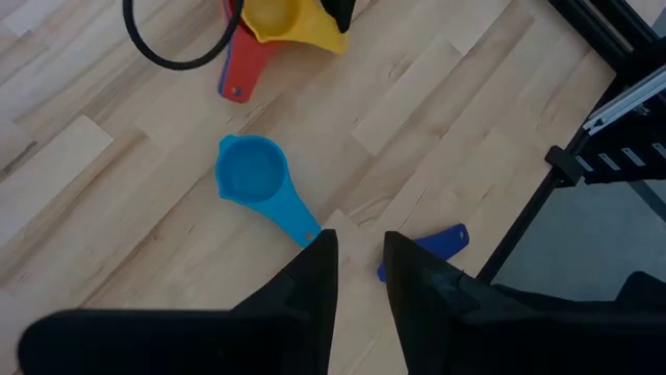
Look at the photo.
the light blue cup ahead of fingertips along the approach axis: 24.4 centimetres
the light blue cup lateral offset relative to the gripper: left by 9.6 centimetres
